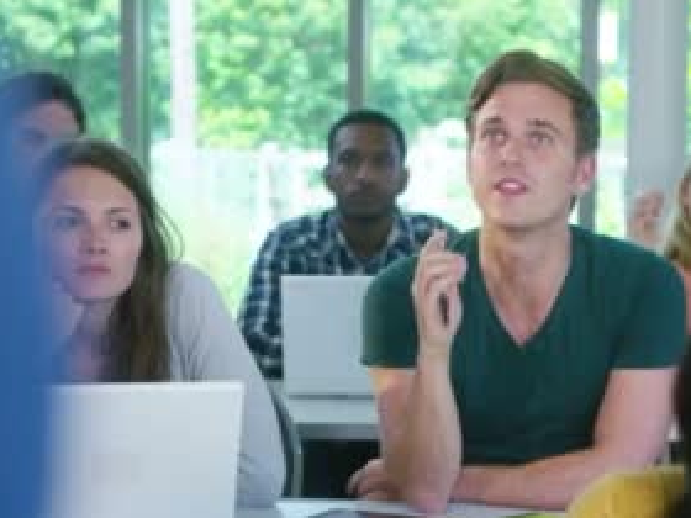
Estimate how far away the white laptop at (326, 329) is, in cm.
420.7
